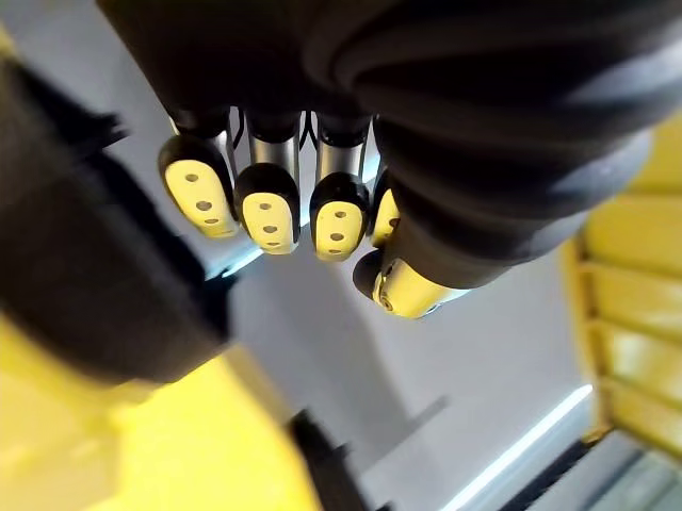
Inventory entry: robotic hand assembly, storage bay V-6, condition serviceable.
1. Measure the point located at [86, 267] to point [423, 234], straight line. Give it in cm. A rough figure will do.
17cm
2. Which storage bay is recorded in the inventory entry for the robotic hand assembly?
Storage bay V-6.
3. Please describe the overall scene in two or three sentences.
A dark robotic hand with a ribbed, black section reaches into view from the top, its metal-jointed fingers bearing pale yellow pads with small holes. Behind it is a plain grey surface crossed by bright strips of light. Blurred yellow structures appear at the lower left and along the right side, and a large dark, out-of-focus shape occupies the left.
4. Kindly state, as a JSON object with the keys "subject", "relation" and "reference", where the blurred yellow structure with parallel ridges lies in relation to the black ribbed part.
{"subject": "blurred yellow structure with parallel ridges", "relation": "next to, on the right side of the image", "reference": "black ribbed part"}
